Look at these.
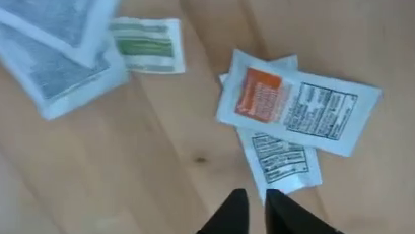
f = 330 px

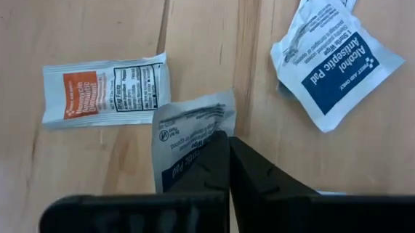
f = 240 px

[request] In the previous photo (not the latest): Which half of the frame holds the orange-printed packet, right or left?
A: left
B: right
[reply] B
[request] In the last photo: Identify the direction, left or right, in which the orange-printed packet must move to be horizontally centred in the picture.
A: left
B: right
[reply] B
